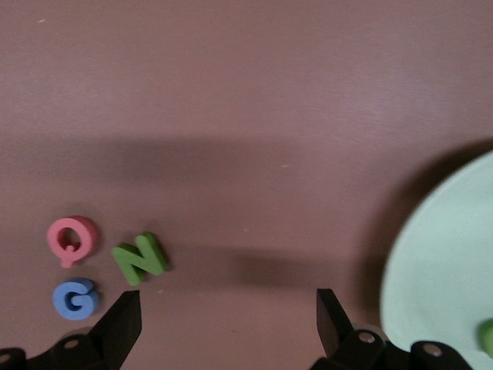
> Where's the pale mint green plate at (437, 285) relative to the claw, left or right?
Right
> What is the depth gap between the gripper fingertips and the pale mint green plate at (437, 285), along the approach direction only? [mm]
36 millimeters
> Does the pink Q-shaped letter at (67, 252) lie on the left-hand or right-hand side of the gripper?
Left
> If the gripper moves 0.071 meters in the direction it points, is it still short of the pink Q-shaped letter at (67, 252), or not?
Nope
